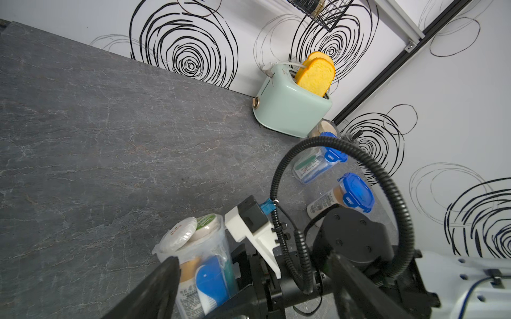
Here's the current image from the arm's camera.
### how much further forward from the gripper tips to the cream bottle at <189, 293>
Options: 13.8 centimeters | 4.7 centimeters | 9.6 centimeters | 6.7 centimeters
4.7 centimeters

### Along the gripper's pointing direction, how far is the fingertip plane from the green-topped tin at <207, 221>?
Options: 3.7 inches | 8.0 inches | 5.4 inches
3.7 inches

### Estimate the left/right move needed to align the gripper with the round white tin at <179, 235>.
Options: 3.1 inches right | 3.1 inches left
3.1 inches left

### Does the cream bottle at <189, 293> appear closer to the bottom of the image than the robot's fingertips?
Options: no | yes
yes

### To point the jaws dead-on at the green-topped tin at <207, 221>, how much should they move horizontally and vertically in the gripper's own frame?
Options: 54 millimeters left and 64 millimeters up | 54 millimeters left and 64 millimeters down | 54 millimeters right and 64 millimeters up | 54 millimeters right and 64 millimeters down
54 millimeters left and 64 millimeters down

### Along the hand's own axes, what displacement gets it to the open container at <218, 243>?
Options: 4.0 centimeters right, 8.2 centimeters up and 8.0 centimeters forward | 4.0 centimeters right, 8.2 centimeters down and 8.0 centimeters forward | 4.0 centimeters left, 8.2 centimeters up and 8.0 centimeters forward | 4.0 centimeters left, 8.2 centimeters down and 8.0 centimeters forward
4.0 centimeters left, 8.2 centimeters down and 8.0 centimeters forward

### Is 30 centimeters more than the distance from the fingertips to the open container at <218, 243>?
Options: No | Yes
Yes

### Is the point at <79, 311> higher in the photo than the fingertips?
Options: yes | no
no

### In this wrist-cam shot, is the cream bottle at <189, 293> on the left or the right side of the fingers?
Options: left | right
left

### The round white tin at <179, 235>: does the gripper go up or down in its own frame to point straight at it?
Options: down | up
down

